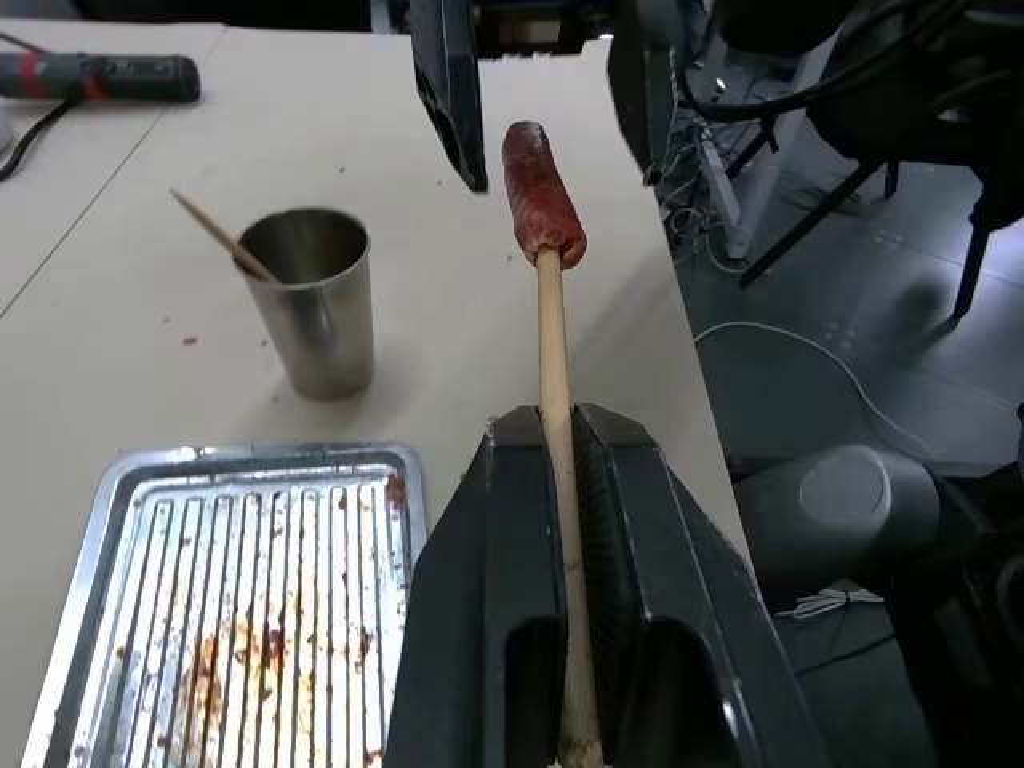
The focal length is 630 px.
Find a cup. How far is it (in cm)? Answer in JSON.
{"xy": [317, 316], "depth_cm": 28.3}
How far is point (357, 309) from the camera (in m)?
0.295
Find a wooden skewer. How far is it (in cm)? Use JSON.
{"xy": [229, 244], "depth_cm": 26.9}
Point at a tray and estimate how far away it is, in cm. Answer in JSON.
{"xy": [232, 623], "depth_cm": 24.5}
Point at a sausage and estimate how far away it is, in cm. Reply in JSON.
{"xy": [546, 220], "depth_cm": 12.9}
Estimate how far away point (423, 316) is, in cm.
36.5
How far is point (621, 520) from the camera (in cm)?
6.6
